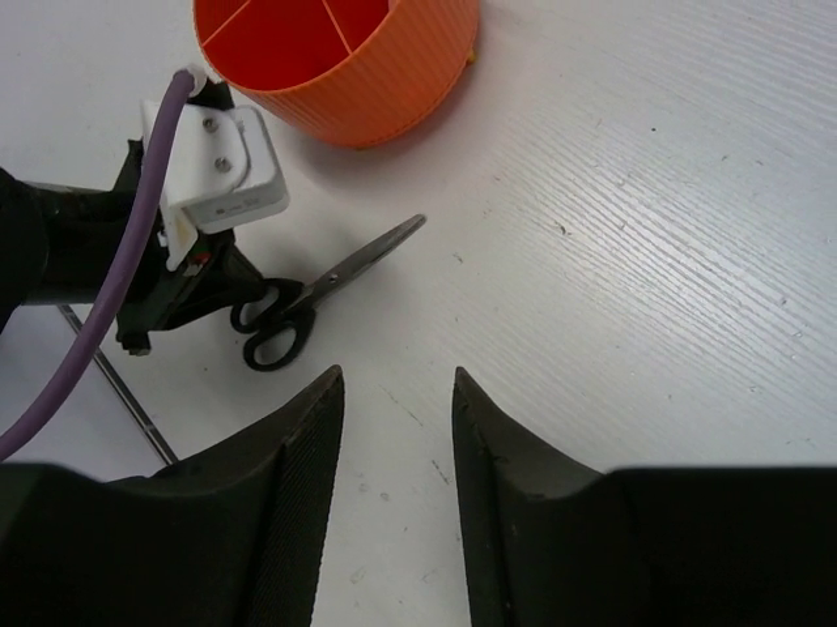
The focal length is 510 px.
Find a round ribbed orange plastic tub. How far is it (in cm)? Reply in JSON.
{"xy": [353, 71], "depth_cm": 24.0}
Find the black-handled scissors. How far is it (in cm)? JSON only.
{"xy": [292, 314], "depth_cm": 34.6}
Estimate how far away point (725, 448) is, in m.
0.238
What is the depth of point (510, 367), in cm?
28.5
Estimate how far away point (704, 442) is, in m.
0.242
